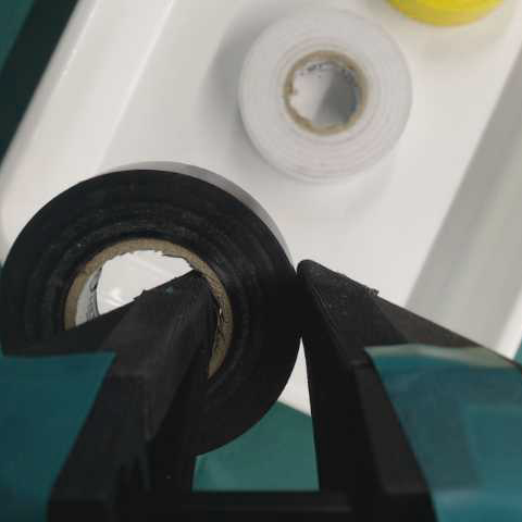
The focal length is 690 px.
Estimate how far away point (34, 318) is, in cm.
14.7
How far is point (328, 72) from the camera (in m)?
0.319
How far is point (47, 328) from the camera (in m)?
0.148
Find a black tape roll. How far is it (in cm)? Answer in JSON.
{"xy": [174, 207], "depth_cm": 14.3}
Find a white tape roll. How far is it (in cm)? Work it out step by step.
Position in the image: (326, 92)
Opposite edges: (244, 119), (407, 68)
Size in the image = sqrt((407 - 244)^2 + (119 - 68)^2) = 171 px
Physical size ≈ 7.5 cm
Depth = focal length * physical size / size in the image = 690 * 7.5 / 171 = 30.3 cm
